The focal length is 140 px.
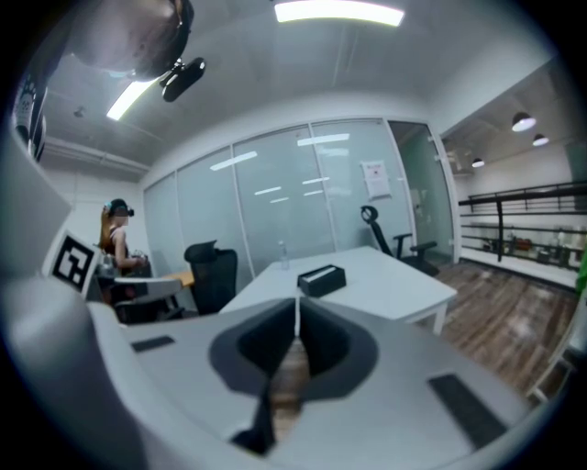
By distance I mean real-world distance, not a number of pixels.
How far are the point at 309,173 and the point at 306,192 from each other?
24.2 cm

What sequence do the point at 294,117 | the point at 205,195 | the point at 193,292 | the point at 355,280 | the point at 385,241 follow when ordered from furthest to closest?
the point at 205,195, the point at 294,117, the point at 193,292, the point at 385,241, the point at 355,280

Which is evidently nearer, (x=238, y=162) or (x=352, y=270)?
(x=352, y=270)

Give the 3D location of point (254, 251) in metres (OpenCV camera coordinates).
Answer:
(-0.539, 0.256, 1.694)

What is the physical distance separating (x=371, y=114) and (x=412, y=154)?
85.0 cm

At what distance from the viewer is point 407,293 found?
1.414 feet

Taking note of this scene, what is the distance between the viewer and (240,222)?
66.60 inches

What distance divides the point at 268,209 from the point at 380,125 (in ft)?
6.367

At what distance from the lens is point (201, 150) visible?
5.664 ft

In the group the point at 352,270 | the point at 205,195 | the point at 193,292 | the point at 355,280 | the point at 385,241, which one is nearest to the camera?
the point at 355,280

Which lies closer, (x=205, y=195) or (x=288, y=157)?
(x=288, y=157)

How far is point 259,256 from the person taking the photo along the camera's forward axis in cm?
169.1

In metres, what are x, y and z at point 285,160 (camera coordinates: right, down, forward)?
(-0.141, -0.892, 1.600)

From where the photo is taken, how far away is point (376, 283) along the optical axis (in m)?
0.585

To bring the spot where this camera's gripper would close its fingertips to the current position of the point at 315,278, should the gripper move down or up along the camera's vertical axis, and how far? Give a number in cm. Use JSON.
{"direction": "down", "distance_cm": 15.7}

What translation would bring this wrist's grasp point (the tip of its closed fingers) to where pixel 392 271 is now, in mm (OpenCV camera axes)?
(523, 161, 542)

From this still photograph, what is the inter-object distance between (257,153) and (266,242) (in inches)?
46.00

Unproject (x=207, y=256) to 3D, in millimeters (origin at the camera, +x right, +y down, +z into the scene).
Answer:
(-639, 177, 878)

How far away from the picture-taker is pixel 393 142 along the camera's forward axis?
1.442 m

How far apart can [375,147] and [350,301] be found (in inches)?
73.83

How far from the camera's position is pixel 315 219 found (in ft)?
5.257

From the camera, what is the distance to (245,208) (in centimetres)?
167.9

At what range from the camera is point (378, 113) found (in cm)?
144.3

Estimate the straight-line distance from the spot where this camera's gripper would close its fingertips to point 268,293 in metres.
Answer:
0.698

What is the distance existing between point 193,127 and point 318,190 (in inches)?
96.74

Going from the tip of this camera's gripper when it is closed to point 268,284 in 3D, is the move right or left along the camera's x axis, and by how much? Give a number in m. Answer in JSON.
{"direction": "left", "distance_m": 0.181}

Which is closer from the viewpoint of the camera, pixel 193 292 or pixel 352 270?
pixel 352 270
